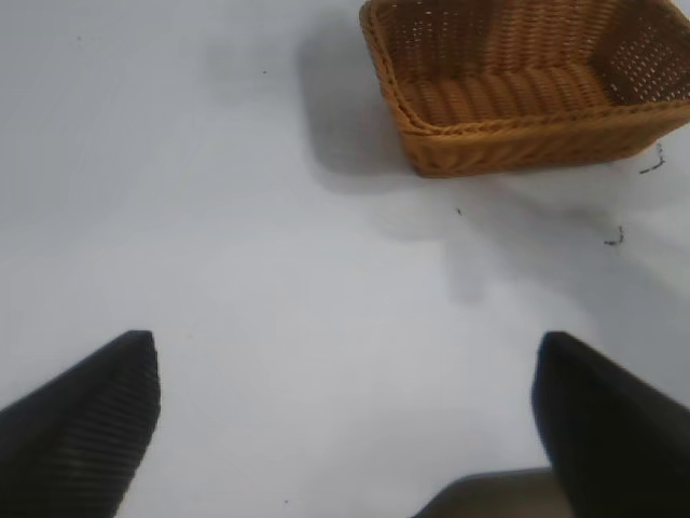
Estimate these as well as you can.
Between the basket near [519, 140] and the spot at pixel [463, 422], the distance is 19.1 centimeters.
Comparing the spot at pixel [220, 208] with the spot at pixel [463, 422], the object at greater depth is the spot at pixel [220, 208].
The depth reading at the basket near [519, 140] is 38.5 centimeters.
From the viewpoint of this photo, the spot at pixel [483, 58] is 50.1 centimeters away.
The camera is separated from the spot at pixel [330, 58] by 52.3 centimeters.
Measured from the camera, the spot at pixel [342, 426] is 32.5 centimeters away.
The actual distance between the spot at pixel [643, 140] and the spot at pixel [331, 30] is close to 29.9 centimeters.
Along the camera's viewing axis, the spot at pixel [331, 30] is 54.7 centimeters out.
